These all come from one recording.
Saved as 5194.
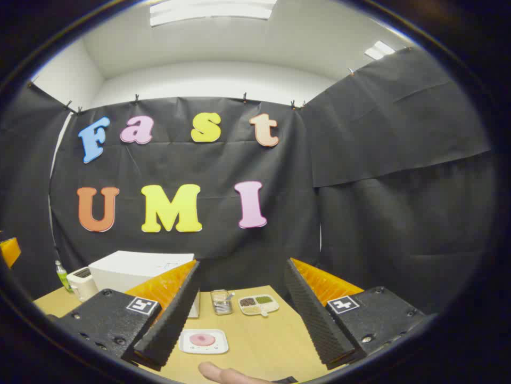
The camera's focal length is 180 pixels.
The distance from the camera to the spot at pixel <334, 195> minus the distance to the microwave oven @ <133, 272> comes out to 54.9 centimeters.
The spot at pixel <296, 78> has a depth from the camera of 142.9 centimeters.
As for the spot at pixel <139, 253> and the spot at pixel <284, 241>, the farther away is the spot at pixel <284, 241>.
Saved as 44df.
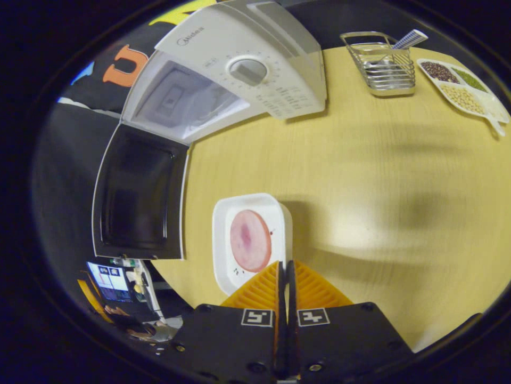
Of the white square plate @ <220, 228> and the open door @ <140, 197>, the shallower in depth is the white square plate.
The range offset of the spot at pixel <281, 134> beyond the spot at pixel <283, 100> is 5.0 centimeters.
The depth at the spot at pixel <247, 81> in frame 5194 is 126.3 centimeters.
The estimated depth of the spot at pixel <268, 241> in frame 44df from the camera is 16.3 centimeters.
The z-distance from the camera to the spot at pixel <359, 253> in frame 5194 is 78.3 centimeters.
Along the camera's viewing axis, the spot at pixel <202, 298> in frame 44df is 29.1 centimeters out.
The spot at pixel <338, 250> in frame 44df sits 14.7 centimeters from the camera.
